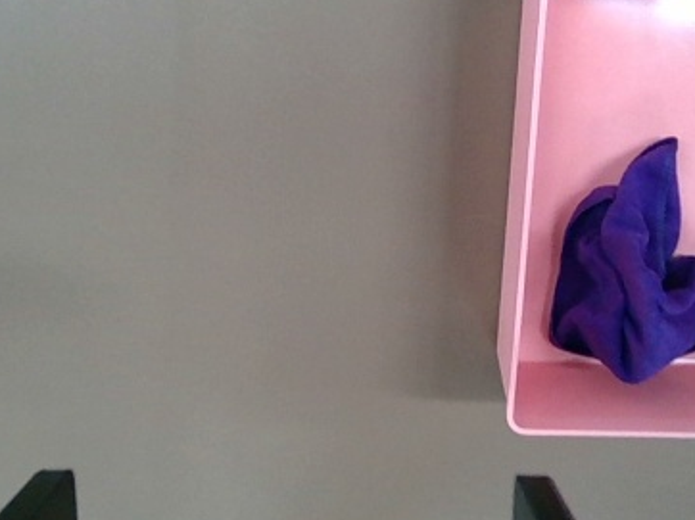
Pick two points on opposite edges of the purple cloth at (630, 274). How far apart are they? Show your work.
True size ≈ 13.5 cm
Endpoints: (589, 191), (674, 360)
Size in the image = √((674 - 589)² + (360 - 191)²) = 189 px
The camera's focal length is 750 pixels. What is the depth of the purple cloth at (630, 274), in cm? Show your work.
Distance from the camera = focal length × true size / size in the image = 750 × 13.5 / 189 = 53.6 cm
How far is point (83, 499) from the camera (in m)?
0.653
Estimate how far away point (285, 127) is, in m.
0.567
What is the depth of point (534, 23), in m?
0.478
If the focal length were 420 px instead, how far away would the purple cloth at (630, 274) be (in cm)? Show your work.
Distance from the camera = focal length × true size / size in the image = 420 × 13.5 / 189 = 30.0 cm
